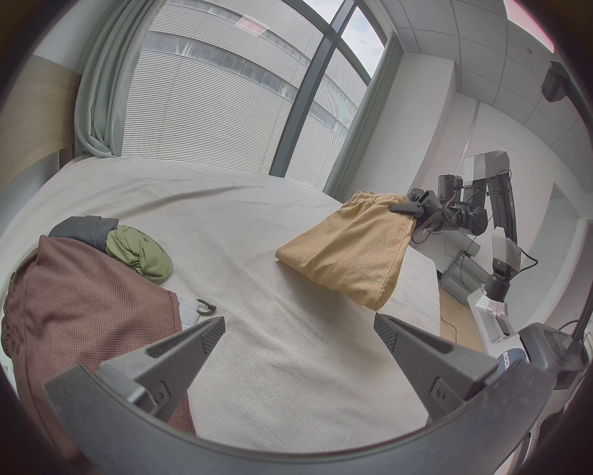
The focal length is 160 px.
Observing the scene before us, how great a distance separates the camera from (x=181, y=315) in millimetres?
167

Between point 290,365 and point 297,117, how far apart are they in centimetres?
164.5

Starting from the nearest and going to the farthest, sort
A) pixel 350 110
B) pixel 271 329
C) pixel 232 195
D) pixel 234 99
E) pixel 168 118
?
pixel 271 329 → pixel 232 195 → pixel 168 118 → pixel 234 99 → pixel 350 110

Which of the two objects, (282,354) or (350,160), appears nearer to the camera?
(282,354)

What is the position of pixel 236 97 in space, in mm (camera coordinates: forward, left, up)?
(896, 439, 1034)

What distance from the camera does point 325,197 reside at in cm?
137.1

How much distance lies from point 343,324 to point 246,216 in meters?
0.398

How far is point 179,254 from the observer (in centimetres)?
26.2

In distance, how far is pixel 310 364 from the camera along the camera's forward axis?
18.5 centimetres

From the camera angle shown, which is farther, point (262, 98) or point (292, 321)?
point (262, 98)

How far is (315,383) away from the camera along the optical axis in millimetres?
162

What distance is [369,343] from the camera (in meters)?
0.244

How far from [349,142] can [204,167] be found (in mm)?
1581

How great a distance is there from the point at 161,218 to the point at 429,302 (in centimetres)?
86.5

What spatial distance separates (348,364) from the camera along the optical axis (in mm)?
199

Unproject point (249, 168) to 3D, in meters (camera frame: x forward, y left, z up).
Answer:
(1.331, 0.418, 0.620)

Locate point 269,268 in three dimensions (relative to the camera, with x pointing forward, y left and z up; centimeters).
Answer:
(33.0, 5.7, -6.5)

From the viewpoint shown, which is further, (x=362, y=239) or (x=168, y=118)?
(x=168, y=118)

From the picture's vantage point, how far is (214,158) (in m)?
1.068

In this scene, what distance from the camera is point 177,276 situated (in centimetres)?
22.3

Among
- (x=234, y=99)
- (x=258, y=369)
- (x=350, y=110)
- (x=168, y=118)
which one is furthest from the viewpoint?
(x=350, y=110)

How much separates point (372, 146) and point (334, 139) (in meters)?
0.593

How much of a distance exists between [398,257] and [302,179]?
1680 mm
